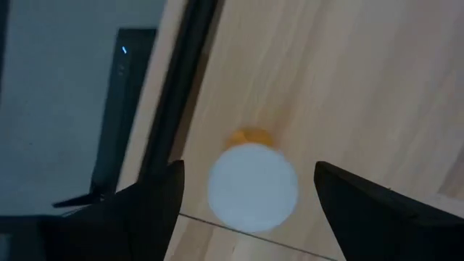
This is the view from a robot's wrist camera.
Q1. Estimate the gripper-frame move that brings the fingertips to the white cap. Answer in a sentence.
A1. Your fingertips get to the white cap if you move the hand 1 millimetre left, 9 millimetres down and 3 millimetres forward.

